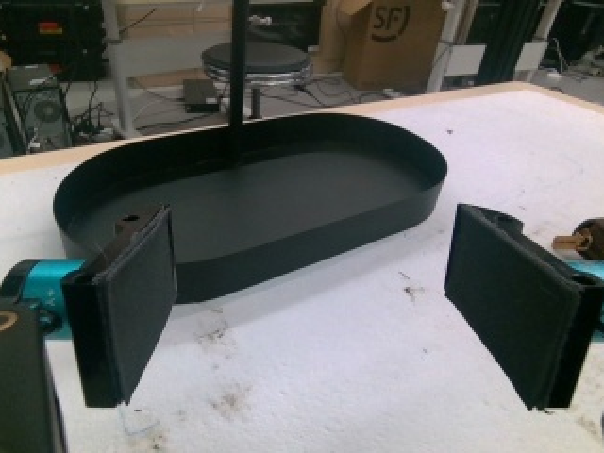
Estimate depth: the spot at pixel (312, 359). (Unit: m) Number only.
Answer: 0.206
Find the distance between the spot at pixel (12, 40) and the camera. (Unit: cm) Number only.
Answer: 207.4
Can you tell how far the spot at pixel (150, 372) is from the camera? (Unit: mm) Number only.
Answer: 190
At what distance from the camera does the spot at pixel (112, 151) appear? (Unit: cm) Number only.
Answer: 29.6
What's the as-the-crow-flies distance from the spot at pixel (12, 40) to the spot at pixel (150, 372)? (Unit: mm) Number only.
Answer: 2617
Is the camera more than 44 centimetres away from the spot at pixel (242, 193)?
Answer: no
